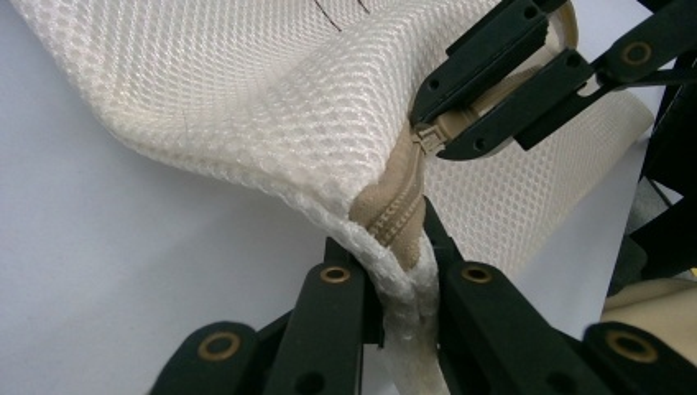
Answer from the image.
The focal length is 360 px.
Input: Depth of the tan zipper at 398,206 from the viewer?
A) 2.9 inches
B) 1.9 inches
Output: A) 2.9 inches
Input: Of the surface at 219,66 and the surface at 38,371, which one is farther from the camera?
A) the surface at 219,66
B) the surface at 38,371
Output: A) the surface at 219,66
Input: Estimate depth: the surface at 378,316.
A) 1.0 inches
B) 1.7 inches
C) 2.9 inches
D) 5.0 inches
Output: C) 2.9 inches
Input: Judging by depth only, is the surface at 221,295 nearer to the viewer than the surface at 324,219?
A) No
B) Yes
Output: A) No
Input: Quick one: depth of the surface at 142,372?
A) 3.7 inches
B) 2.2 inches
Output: A) 3.7 inches
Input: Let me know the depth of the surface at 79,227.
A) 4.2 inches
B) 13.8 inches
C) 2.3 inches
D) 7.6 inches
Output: A) 4.2 inches
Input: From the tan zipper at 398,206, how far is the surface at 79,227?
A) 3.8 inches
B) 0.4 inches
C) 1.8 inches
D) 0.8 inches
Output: A) 3.8 inches
